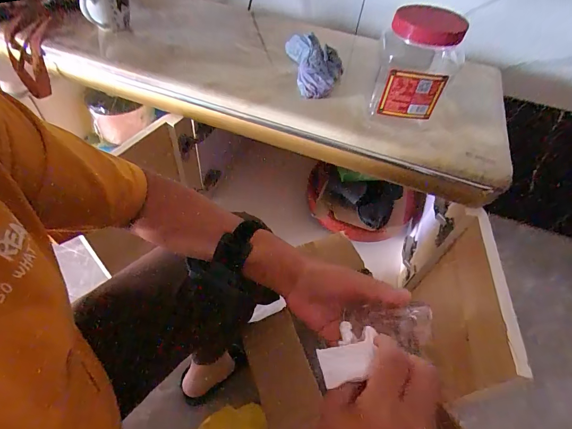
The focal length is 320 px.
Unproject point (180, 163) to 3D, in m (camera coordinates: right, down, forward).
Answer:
(-0.238, -0.115, 0.710)

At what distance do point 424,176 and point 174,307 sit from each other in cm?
45.0

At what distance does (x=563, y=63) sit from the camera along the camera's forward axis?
93.9 centimetres

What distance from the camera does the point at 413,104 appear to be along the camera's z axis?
0.504m

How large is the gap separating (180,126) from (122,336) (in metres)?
0.412

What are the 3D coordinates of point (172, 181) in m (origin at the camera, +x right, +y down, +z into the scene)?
(-0.275, -0.081, 0.767)

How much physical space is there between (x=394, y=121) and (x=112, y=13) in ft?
1.957

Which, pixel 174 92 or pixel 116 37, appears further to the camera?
pixel 116 37

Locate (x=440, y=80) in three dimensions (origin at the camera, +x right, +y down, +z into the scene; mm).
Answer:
(224, -195, 478)

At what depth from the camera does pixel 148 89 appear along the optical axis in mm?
600

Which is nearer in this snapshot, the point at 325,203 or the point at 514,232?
the point at 325,203

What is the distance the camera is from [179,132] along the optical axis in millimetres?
672

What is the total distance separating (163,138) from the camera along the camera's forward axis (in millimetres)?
666

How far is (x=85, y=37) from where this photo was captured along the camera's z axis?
682 mm

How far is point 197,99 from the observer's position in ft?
1.889

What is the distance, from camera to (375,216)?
776 millimetres

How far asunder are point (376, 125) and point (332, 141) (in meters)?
0.084

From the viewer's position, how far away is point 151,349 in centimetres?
48.4

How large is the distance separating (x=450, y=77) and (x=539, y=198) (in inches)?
34.43

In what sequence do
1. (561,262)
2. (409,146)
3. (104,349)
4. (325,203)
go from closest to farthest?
1. (104,349)
2. (409,146)
3. (325,203)
4. (561,262)

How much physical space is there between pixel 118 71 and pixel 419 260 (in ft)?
2.373

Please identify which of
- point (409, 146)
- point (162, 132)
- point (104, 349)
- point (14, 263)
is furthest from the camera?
point (162, 132)

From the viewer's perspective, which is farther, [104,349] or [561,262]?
[561,262]
